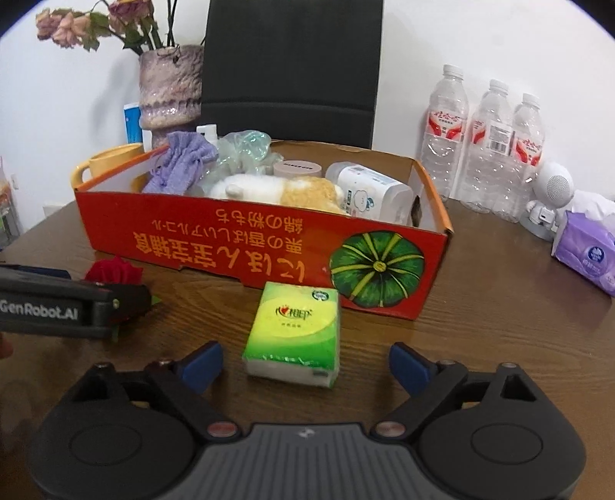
**How far is the yellow mug @ x=110, y=159 away from the box @ x=255, y=244? A rough figure will do. Reply in plain English.**
I'd say 31 centimetres.

**Please check if the green tissue pack's width goes beyond 9 centimetres. Return a boolean.**
false

**How far off is the green tissue pack from whoever took this picture? A rough figure will do. Reply in plain English.**
Approximately 15 centimetres.

**Pick the nearer of the box @ x=255, y=244 and the yellow mug. Reply in plain English.**
It's the box.

